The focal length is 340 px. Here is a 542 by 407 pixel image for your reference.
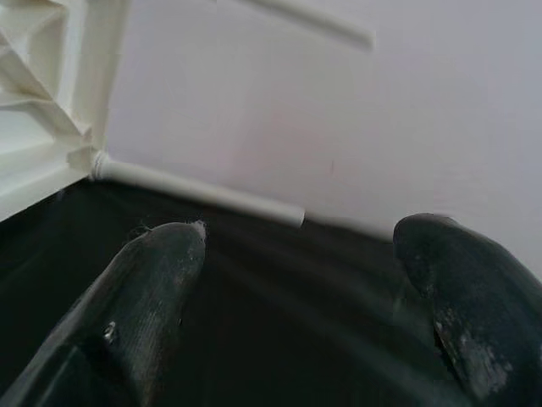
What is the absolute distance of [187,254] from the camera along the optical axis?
0.08 metres

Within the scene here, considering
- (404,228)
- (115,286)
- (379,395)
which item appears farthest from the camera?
(379,395)

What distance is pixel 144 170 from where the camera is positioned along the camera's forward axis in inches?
24.78

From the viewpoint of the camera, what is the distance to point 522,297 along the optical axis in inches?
2.40

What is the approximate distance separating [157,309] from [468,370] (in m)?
0.06

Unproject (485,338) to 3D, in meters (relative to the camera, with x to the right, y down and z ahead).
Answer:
(0.040, 0.026, 0.064)

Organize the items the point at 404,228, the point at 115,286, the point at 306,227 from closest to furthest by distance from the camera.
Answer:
the point at 115,286 → the point at 404,228 → the point at 306,227

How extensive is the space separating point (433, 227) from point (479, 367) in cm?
3.3

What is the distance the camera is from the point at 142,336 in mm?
63

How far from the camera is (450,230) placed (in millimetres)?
83

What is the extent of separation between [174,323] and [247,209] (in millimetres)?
589

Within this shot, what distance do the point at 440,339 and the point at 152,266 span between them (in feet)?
0.21

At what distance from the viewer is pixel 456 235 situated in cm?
8.0

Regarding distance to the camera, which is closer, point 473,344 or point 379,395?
point 473,344

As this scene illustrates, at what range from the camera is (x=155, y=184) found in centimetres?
62.9

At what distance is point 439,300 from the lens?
0.07 meters

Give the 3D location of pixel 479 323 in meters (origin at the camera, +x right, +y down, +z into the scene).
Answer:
(0.040, 0.024, 0.065)

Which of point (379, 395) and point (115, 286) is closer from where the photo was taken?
point (115, 286)

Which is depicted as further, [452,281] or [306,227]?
[306,227]

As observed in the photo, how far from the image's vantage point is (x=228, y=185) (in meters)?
0.65

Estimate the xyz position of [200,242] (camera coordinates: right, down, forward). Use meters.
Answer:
(-0.020, 0.012, 0.094)
